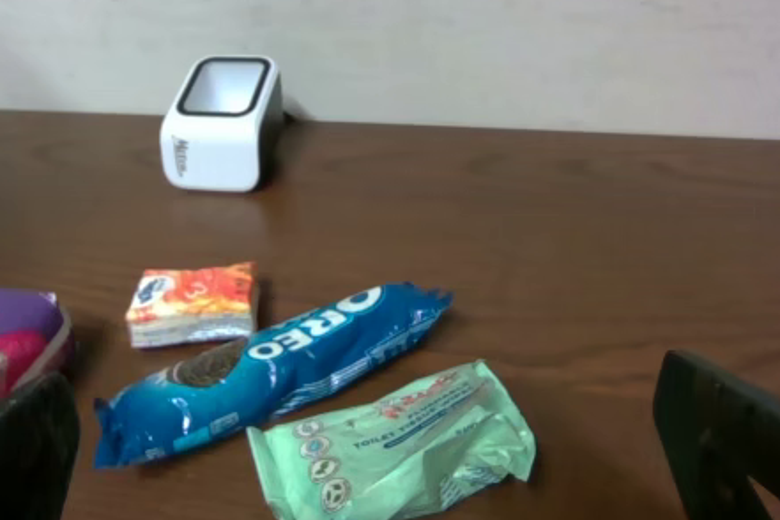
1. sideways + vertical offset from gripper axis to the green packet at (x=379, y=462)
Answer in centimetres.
Right by 1.1cm, down by 12.3cm.
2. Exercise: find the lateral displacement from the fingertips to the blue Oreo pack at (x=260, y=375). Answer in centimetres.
Left by 4.6cm.
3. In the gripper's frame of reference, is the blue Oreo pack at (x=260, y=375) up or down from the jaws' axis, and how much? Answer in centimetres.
Down by 12.2cm.
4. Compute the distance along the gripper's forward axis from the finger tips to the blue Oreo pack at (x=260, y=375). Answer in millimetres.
149mm.
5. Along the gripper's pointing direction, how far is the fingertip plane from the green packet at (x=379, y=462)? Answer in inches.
3.9in.
